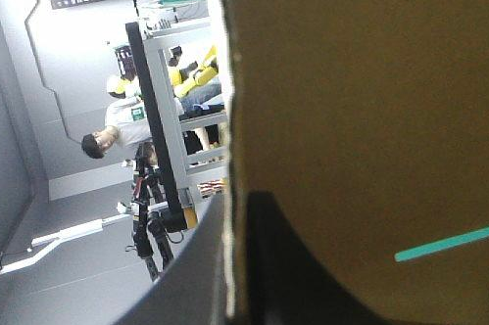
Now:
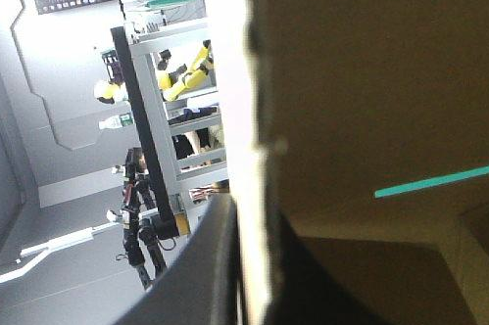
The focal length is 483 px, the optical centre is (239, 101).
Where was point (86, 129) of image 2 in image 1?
[98, 123]
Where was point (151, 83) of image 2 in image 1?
[163, 79]
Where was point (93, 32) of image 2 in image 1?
[106, 28]
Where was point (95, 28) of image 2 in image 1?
[108, 24]
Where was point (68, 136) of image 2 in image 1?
[79, 130]
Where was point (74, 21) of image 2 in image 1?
[88, 16]
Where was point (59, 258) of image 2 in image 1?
[68, 249]
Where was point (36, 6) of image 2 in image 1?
[51, 1]
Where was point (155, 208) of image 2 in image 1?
[164, 202]
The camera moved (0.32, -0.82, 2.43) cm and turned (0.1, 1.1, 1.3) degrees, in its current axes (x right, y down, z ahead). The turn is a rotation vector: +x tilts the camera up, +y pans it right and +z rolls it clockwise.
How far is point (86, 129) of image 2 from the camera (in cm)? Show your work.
Same point in image 1: (98, 123)
Lens distortion: small
Without the rotation = (98, 123) rotated by (-0.1, -1.1, -1.3) degrees = (88, 127)
Shift in x = 88 − 86 = 2 px, too small to triangulate
Depth by eye ≈ 541.2 cm
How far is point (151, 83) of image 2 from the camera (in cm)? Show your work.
Same point in image 1: (163, 79)
Lens distortion: small
Without the rotation = (163, 79) rotated by (-0.1, -1.1, -1.3) degrees = (153, 82)
Shift in x = 153 − 151 = 2 px, too small to triangulate
Depth by eye ≈ 176.2 cm
